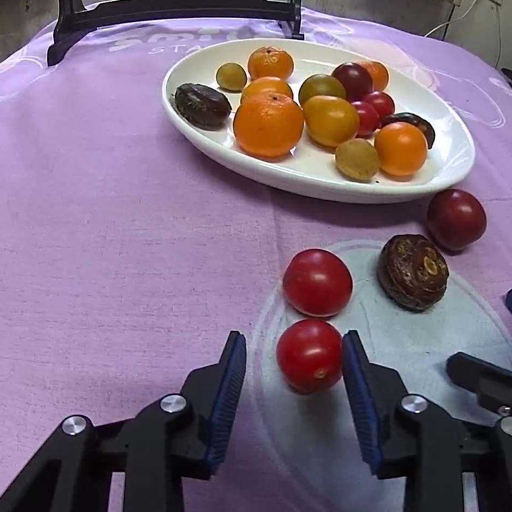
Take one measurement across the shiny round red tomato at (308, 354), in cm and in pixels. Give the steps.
Real size ≈ 3.1 cm
Opposite edges: (308, 319), (309, 394)
Size in the image = √((309 − 308)² + (394 − 319)²) = 75 px
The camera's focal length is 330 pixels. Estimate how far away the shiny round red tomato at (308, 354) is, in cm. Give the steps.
Distance from the camera = focal length × real size ÷ size in the image = 330 × 3.1 ÷ 75 = 13.6 cm
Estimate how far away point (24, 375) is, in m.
0.113
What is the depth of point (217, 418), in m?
0.073
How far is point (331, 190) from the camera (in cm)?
16.8
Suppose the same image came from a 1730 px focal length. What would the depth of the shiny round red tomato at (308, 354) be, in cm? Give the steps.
Distance from the camera = focal length × real size ÷ size in the image = 1730 × 3.1 ÷ 75 = 71.5 cm
